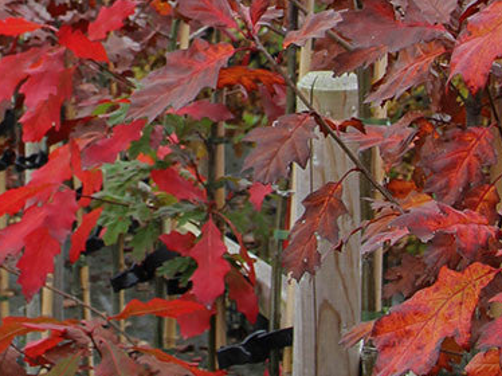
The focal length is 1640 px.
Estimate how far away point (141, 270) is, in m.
2.93
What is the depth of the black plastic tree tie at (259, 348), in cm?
251.8
